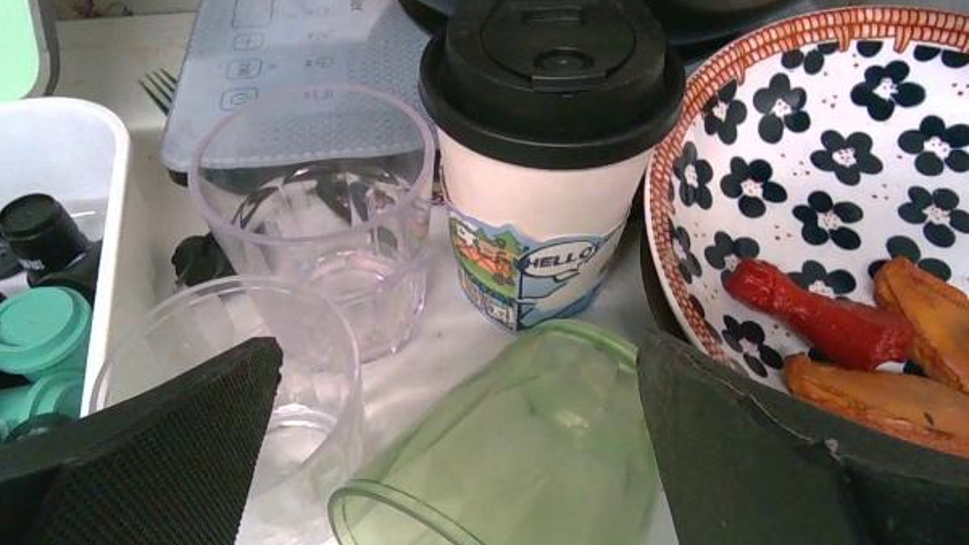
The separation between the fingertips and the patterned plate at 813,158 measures 20.8 centimeters.
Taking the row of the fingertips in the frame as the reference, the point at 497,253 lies above it.
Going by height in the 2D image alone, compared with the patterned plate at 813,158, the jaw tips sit lower.
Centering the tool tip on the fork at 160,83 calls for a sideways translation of 17.5 centimeters left.
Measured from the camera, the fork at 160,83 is 38.1 centimeters away.
